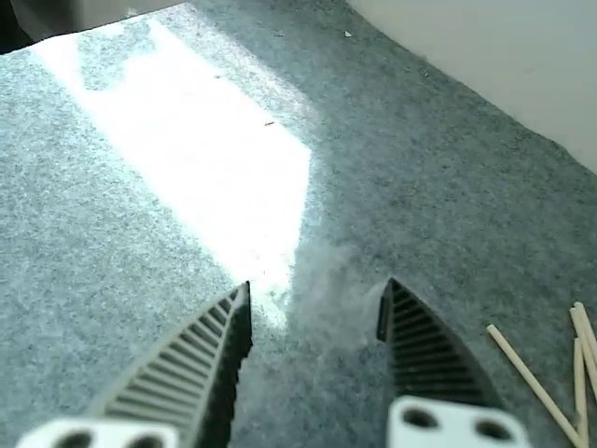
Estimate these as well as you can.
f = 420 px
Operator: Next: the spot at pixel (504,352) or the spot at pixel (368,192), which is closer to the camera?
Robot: spot at pixel (504,352)
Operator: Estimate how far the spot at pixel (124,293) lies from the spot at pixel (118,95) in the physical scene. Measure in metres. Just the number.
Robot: 0.153
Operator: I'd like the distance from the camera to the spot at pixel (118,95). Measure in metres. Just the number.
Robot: 0.306
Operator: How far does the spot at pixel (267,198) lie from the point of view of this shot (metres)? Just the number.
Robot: 0.281
